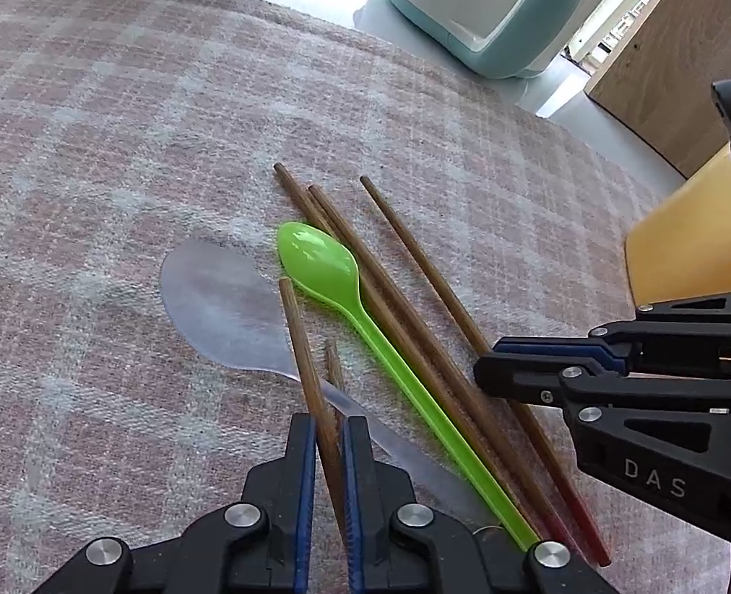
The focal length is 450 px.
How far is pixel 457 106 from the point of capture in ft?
0.881

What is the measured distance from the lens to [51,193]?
0.458 ft

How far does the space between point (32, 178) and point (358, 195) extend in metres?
0.143

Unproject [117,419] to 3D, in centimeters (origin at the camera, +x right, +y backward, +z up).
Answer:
(-7.8, -12.0, -3.8)

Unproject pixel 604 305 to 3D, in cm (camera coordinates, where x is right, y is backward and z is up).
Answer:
(14.7, -24.6, -0.4)

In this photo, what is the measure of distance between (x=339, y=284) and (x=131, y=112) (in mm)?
124

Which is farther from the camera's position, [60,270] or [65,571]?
[60,270]

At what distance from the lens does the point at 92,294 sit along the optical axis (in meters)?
0.132

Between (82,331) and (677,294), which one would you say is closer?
(82,331)

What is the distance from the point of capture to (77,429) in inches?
4.47

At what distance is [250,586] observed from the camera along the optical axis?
0.062 meters

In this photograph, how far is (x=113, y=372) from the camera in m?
0.126

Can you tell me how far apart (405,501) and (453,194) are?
0.569 ft

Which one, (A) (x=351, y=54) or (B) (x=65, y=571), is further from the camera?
(A) (x=351, y=54)

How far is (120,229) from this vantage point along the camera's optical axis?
0.147 meters

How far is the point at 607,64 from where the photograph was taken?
379mm

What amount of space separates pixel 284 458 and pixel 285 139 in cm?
15.1

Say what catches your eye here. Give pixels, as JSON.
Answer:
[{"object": "clear plastic spoon", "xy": [219, 310]}]
